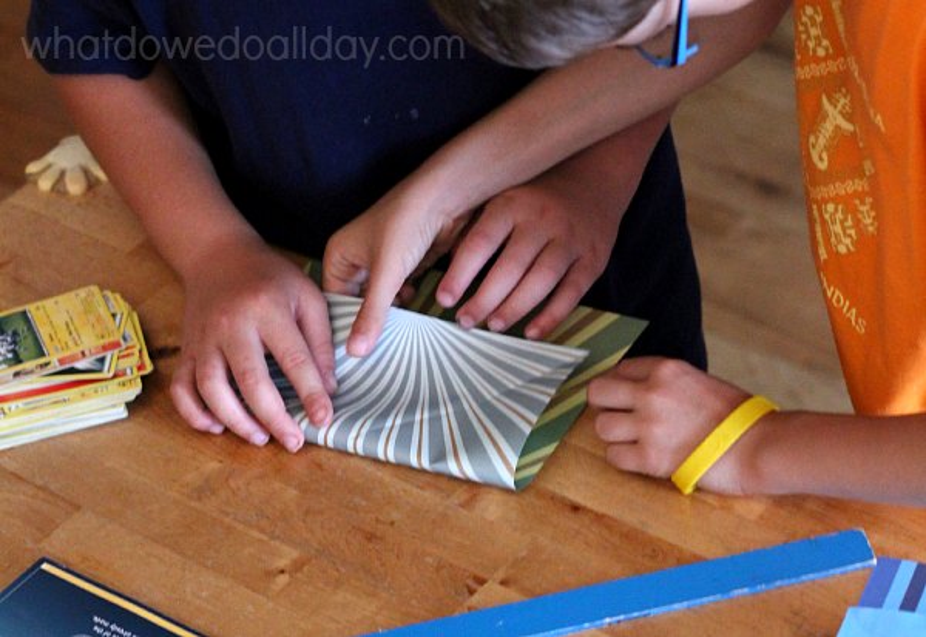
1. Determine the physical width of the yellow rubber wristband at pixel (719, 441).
1.1 centimeters.
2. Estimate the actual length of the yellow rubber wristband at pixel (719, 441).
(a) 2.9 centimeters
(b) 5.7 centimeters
b
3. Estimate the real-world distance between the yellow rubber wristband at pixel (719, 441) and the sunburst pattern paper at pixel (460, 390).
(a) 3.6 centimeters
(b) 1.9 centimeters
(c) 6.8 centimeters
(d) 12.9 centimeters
d
